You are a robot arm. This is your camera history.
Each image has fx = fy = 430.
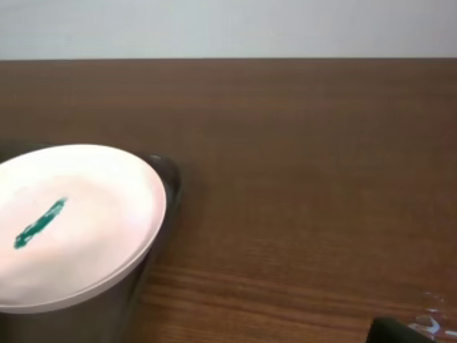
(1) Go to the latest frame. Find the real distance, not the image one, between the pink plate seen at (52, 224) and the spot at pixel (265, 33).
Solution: About 39.4cm
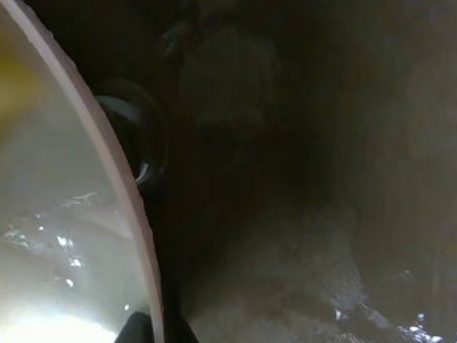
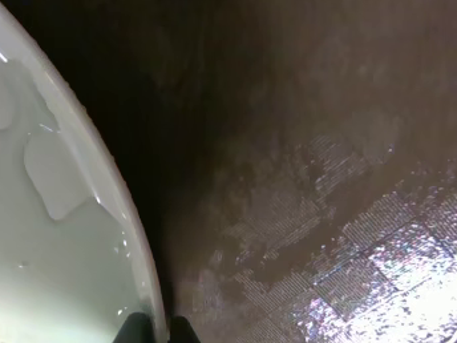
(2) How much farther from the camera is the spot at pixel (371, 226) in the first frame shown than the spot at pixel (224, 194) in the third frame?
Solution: 25.9cm
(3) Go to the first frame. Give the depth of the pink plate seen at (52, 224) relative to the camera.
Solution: About 34.0cm
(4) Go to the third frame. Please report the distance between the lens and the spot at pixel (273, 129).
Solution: About 8.5cm
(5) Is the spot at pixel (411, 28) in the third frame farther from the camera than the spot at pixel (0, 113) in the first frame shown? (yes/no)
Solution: No
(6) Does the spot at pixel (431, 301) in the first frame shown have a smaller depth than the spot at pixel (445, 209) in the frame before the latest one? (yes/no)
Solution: No
